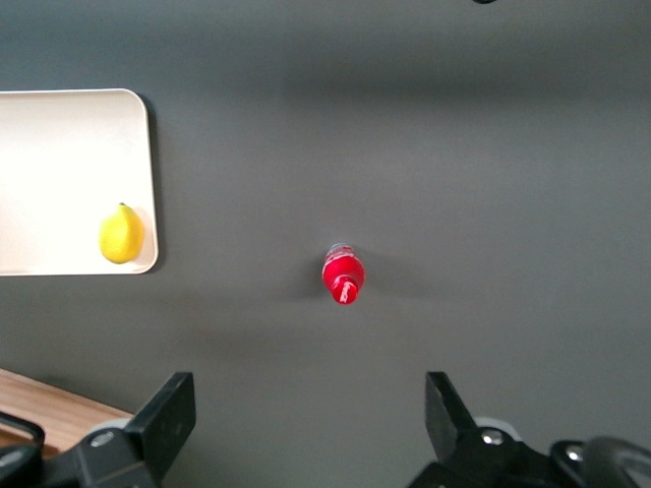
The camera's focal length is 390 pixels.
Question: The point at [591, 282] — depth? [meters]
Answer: ~0.584 meters

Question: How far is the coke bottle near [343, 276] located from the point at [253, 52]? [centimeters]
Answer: ~35.4 centimeters

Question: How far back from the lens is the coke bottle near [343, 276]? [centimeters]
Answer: ~41.5 centimeters

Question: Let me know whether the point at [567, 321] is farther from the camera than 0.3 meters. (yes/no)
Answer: yes

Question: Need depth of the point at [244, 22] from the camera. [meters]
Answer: ~0.543 meters

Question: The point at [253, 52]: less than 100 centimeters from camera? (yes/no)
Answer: yes

